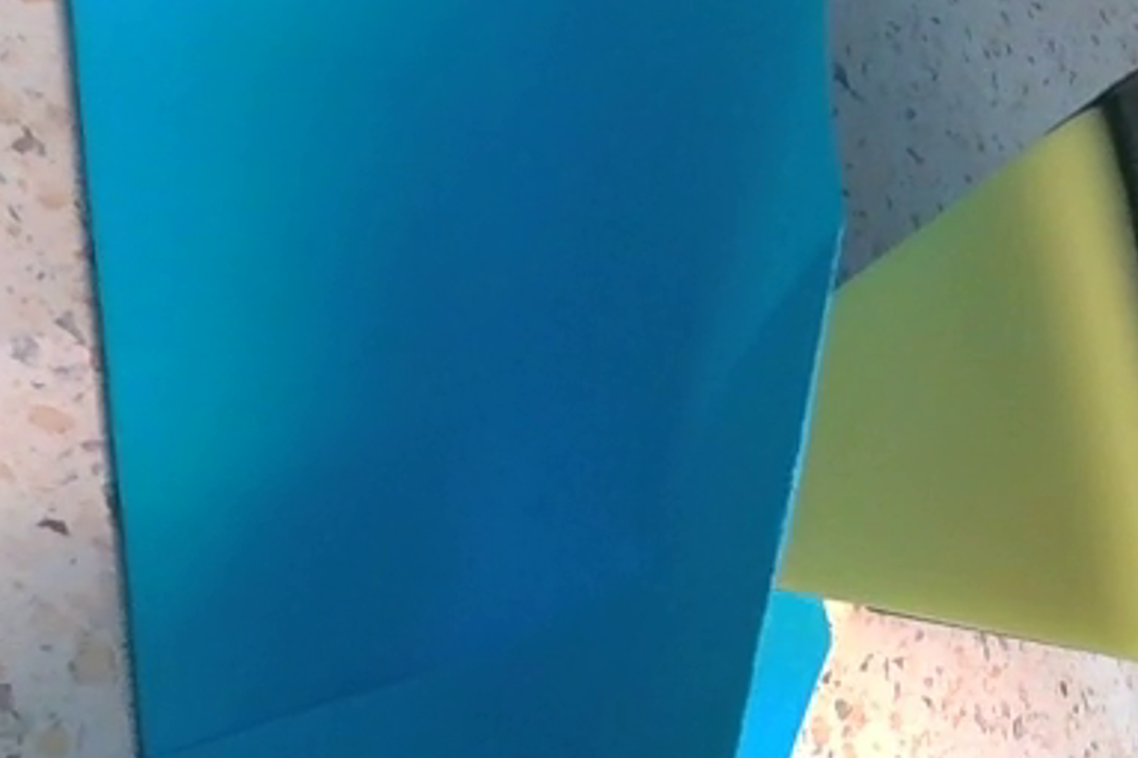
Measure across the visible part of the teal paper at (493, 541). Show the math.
Actual size ~ 5.3 cm
Endpoints: (122, 535), (776, 547)
Apparent size = sqrt((776 - 122)**2 + (547 - 535)**2) = 654 px
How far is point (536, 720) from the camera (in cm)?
10.7
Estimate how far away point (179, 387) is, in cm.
10.1
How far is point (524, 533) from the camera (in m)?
0.12
